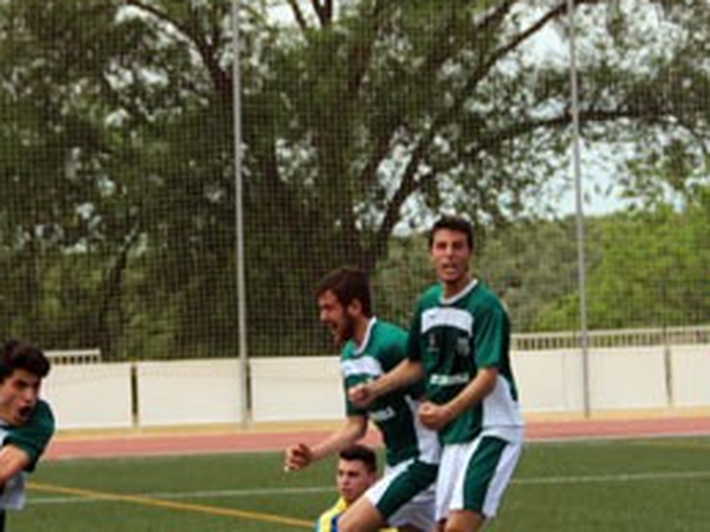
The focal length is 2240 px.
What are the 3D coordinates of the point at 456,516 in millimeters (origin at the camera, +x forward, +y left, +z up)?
(8907, -404, -999)

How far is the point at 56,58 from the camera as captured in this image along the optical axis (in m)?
32.3

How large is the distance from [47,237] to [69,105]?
6.61 feet

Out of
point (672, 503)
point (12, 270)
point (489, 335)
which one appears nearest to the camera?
point (489, 335)

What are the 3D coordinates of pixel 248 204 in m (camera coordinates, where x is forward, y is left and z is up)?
(32.25, 1.53, 0.88)

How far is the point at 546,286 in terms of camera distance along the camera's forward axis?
32.6 meters

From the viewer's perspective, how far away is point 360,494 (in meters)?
10.2

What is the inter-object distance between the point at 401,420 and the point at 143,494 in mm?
10665

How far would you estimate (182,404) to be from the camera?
1262 inches

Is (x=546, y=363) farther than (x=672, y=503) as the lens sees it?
Yes

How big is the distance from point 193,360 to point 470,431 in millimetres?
23073

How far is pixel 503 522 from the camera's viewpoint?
52.4 ft

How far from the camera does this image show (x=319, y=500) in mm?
18402

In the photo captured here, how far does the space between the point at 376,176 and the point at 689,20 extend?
5253mm

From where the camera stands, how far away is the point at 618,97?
33322 millimetres

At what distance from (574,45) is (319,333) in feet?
18.8

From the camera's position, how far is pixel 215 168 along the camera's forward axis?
32.3m

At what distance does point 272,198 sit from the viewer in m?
32.3

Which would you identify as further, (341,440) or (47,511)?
(47,511)

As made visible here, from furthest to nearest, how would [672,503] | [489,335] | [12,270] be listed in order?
[12,270]
[672,503]
[489,335]

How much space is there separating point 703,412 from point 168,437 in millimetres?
8153

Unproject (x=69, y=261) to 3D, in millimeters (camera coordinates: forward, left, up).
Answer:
(31642, 4008, 55)
